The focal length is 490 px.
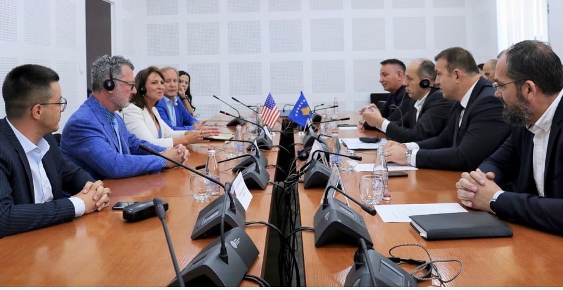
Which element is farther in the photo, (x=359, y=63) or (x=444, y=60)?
(x=359, y=63)

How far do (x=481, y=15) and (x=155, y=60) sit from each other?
17.5 ft

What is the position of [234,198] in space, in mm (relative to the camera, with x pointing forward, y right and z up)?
(1669, -157, -180)

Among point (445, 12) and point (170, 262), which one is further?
point (445, 12)

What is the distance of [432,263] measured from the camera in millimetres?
1249

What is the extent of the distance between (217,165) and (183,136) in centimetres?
154

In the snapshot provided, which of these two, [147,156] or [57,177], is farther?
[147,156]

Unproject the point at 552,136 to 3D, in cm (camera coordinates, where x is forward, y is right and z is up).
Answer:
(181, 99, 3)

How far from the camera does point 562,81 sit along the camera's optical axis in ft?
5.98

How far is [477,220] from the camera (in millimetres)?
1547

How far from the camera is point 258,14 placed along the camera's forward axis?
817 centimetres

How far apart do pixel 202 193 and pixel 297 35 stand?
6542 mm

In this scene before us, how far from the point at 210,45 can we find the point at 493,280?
24.7 feet

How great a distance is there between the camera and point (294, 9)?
816cm

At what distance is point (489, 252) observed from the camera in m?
1.34

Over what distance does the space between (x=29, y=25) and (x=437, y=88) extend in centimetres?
408

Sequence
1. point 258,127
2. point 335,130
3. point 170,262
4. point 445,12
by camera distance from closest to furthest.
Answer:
point 170,262 → point 335,130 → point 258,127 → point 445,12

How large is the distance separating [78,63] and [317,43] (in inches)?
149

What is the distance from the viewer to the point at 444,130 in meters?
3.16

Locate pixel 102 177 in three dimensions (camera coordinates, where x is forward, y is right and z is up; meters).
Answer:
(2.58, -0.94, -0.17)

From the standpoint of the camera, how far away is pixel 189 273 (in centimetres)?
111

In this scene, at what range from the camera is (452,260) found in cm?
129

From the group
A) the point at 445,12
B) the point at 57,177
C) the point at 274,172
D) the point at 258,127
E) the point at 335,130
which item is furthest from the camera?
the point at 445,12
